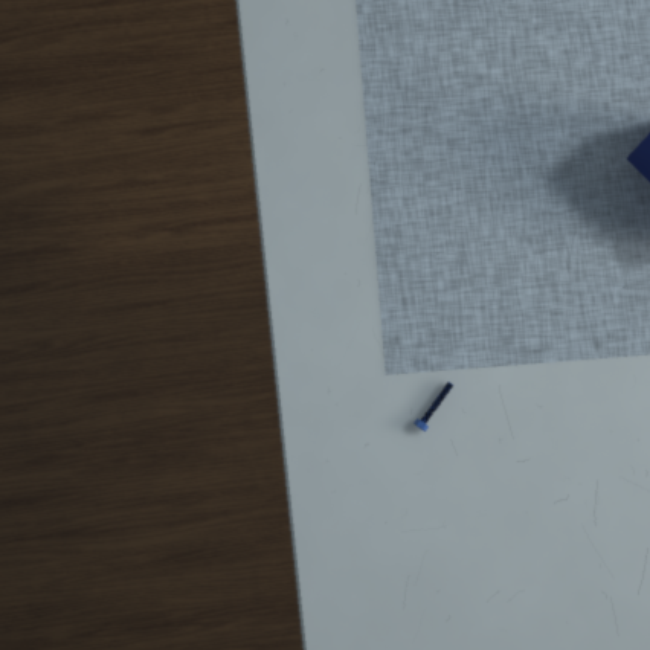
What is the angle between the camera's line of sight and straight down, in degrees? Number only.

8

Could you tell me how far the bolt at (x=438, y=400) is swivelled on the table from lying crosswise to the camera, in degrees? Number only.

53

